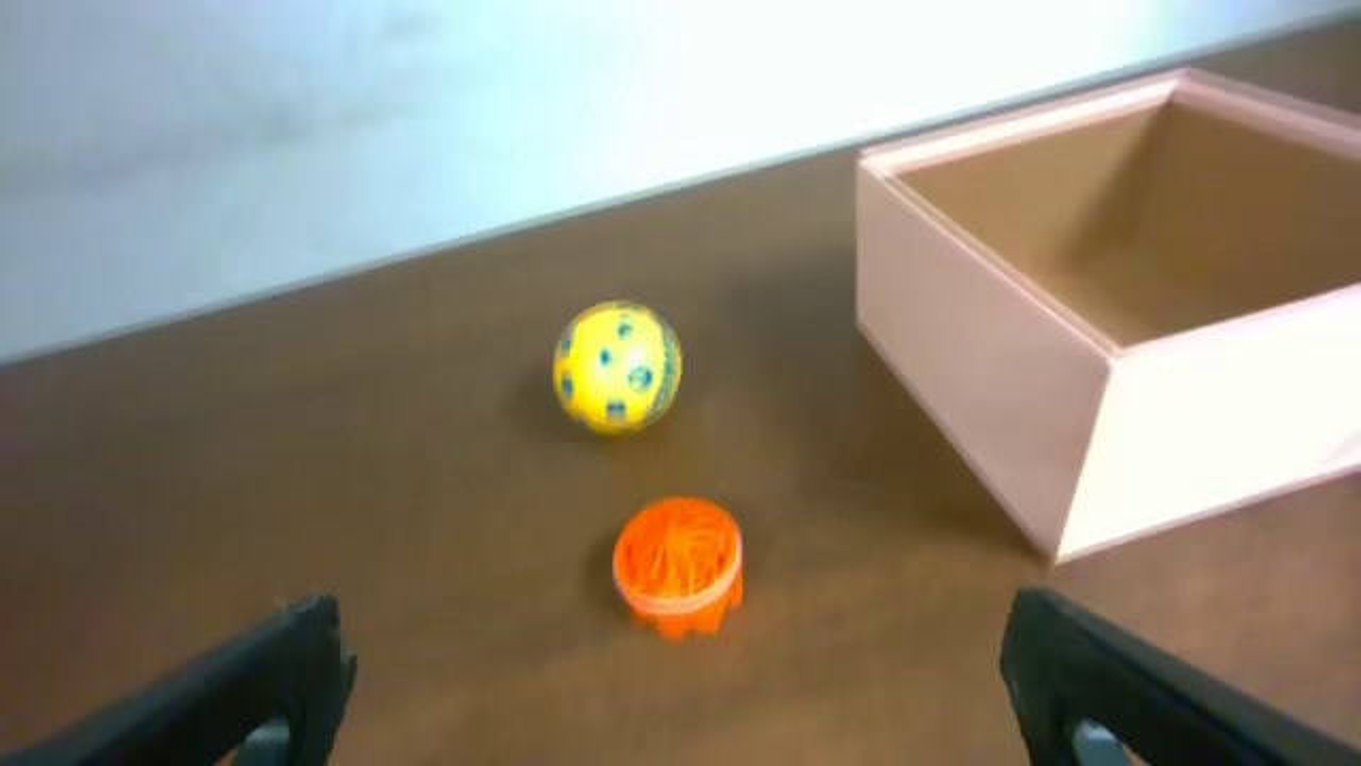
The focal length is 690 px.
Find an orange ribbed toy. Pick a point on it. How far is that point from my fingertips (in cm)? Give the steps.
Where the fingertips would meet: at (677, 629), depth ≈ 9.5 cm
Orange ribbed toy: at (677, 550), depth ≈ 27.4 cm
Ahead = object depth − fingertip depth = 27.4 − 9.5 = 17.9 cm
Right of the fingertips ≈ -0.2 cm
Down from the fingertips ≈ 3.2 cm
Distance = √(ahead² + right² + down²) = √(17.9² + (-0.2)² + 3.2²) = 18.2 cm
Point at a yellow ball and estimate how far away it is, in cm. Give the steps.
Pixel: (617, 362)
Opposite edges: (617, 303), (617, 433)
Size in the image = 433 − 303 = 130 px
Real size ≈ 6.5 cm
Distance = focal length × real size ÷ size in the image = 690 × 6.5 ÷ 130 = 34.5 cm
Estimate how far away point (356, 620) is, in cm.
30.8
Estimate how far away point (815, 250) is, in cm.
49.6
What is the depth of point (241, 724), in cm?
7.3
